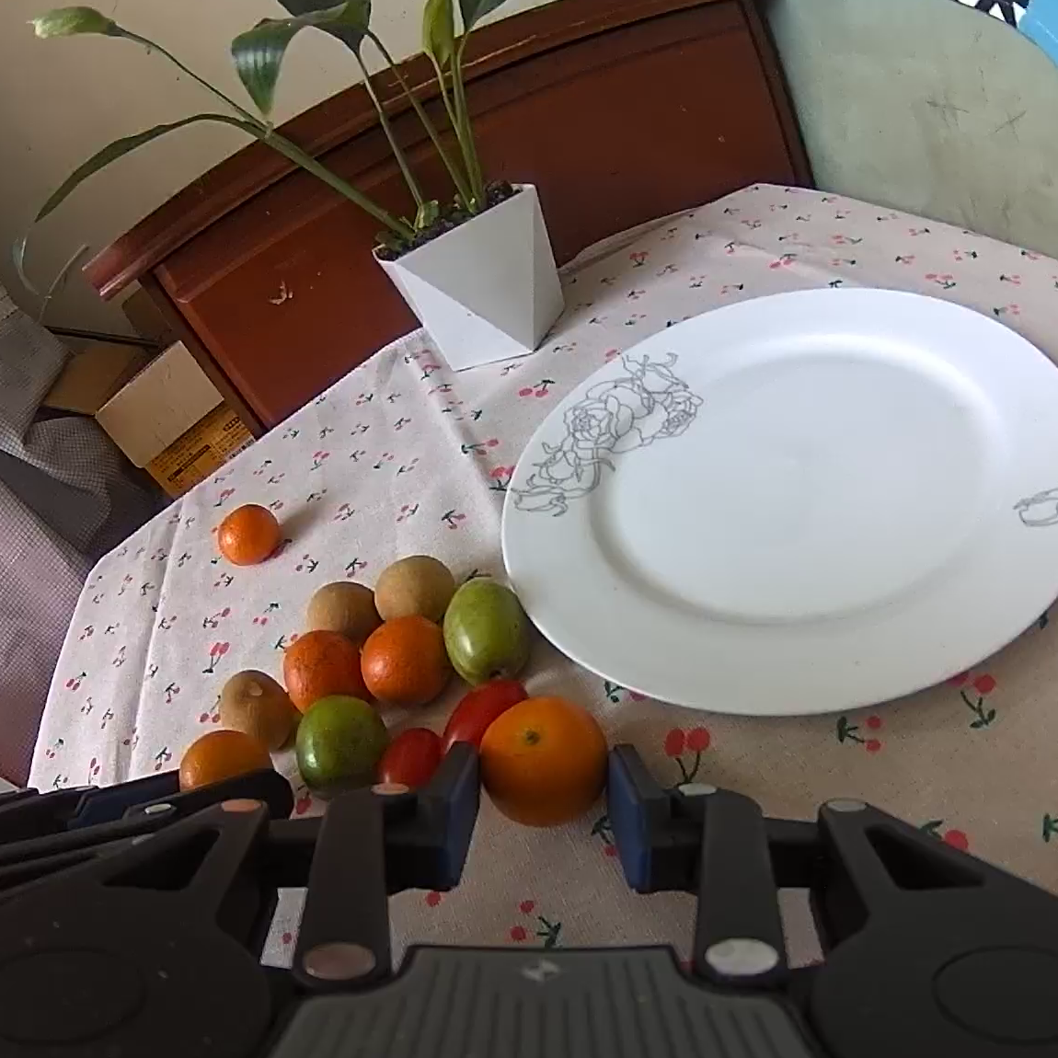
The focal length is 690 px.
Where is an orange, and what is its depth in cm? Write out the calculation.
Location: (546, 750)
Opposite edges: (543, 697), (543, 825)
Apparent size = 825 - 697 = 128 px
Physical size ~ 2.7 cm
Distance = focal length * physical size / apparent size = 690 * 2.7 / 128 = 14.6 cm
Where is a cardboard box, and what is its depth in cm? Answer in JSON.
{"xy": [167, 418], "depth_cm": 50.5}
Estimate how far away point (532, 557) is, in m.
0.22
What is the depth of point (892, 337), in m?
0.22
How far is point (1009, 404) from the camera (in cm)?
17.9
